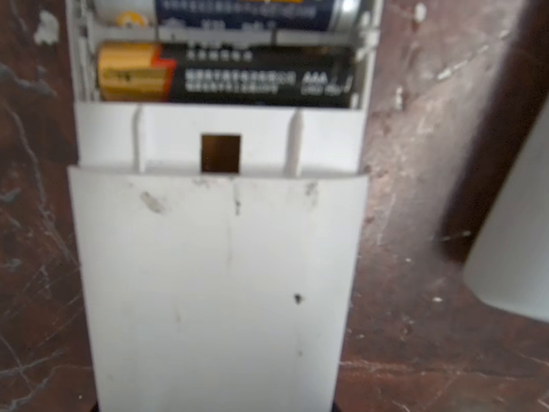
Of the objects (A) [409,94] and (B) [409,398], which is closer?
(A) [409,94]

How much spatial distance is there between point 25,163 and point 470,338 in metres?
0.128

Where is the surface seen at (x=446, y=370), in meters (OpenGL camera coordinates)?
(0.051, -0.047, -0.113)

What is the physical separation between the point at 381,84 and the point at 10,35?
0.077 metres

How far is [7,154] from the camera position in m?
0.074

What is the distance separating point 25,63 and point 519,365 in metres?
0.151

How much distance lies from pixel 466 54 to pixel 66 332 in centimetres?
12.2

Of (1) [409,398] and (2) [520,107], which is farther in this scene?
(1) [409,398]

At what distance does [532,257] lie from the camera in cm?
7.6

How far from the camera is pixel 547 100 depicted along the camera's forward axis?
7.8 centimetres

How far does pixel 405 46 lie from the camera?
0.242 ft

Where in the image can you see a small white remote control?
(218,312)

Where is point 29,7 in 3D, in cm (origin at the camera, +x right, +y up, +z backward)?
(-4.9, 3.7, -6.3)

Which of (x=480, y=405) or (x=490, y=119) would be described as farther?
(x=480, y=405)

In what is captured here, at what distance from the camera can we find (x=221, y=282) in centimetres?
6.2

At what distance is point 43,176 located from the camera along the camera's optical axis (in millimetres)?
77

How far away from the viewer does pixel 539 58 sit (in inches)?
3.05

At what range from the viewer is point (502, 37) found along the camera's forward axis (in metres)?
0.075
